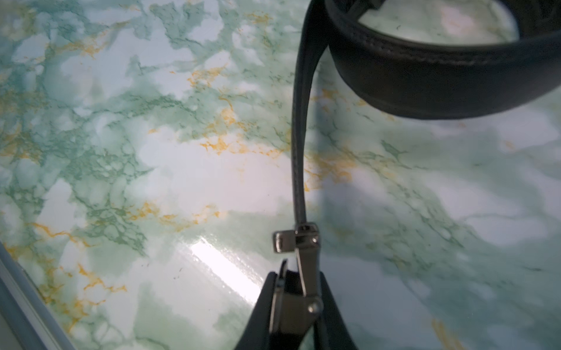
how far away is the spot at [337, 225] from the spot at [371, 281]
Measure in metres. 0.032 m.
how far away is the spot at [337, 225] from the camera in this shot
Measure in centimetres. 11.7 cm.
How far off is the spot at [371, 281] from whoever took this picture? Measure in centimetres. 10.7 cm.
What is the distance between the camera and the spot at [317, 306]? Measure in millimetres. 66 mm.
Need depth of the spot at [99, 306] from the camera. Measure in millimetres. 140 mm.
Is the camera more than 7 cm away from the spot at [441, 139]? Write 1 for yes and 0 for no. 1
